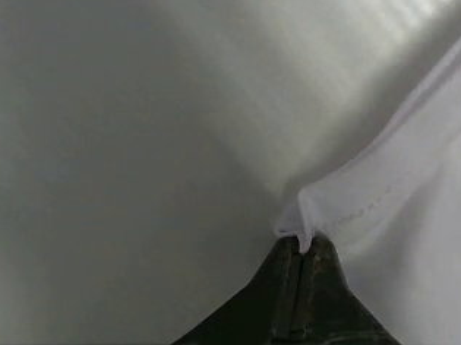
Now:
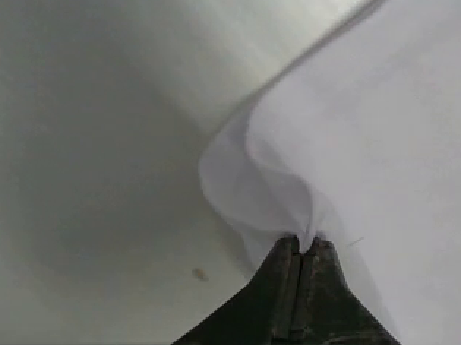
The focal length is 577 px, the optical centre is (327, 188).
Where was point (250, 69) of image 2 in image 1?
[383, 43]
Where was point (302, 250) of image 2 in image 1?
on the gripper
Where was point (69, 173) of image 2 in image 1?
[142, 178]
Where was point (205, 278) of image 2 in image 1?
hidden
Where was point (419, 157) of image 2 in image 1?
out of view
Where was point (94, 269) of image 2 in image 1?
[168, 299]
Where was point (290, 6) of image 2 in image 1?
out of view
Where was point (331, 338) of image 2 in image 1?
on the gripper
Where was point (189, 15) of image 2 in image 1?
out of view
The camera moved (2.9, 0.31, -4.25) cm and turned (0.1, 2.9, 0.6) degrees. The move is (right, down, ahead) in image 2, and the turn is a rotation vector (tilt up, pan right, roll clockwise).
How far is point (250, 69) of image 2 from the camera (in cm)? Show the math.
Same point in image 1: (383, 43)
Lens distortion: small
Without the rotation = (383, 43) rotated by (-0.1, -2.9, -0.6) degrees = (352, 44)
Shift in x = 352 - 250 = 102 px
Pixels from centre = 352 - 327 = 25 px
Depth = (focal length × move right - pixels from centre × move ahead) / shift = (577 × 2.9 - 25 × (-4.25)) / 102 = (1673.3 - (-106.25)) / 102 = 1779.55 / 102 = 17.4 cm
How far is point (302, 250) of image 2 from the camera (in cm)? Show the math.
Same point in image 1: it moves with the camera, so can't triangulate
Estimated depth ≈ 13.3 cm
